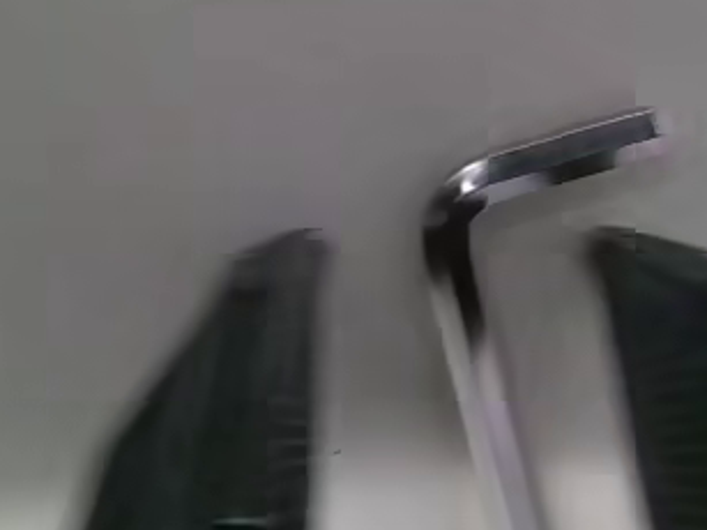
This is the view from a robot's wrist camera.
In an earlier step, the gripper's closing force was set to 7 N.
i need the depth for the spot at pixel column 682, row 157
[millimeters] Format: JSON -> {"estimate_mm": 108}
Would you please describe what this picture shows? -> A shiny, bent metal hex key lies on a plain grey surface, with a dark gripper finger on either side of it.
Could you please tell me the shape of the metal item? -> It is a thin rod with a bend in it, like a letter L.
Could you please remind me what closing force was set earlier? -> The closing force was set to 7 N.
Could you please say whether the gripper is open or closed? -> The gripper is open, with a gap between its two fingers.
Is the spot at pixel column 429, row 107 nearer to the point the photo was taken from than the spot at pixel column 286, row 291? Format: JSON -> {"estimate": false}
